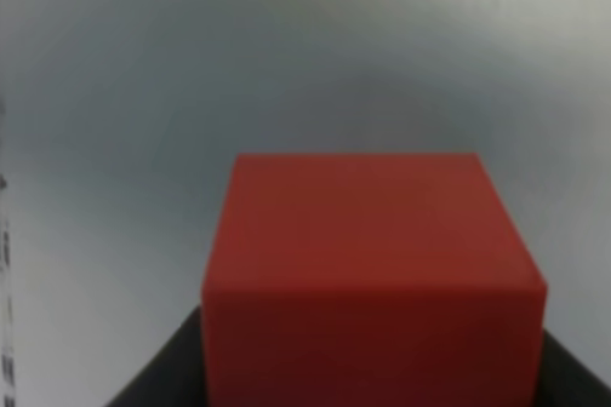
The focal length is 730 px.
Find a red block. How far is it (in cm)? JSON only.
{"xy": [375, 288], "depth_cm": 8.6}
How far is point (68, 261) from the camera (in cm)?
18.5
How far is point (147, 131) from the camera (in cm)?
17.1
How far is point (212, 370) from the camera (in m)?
0.088
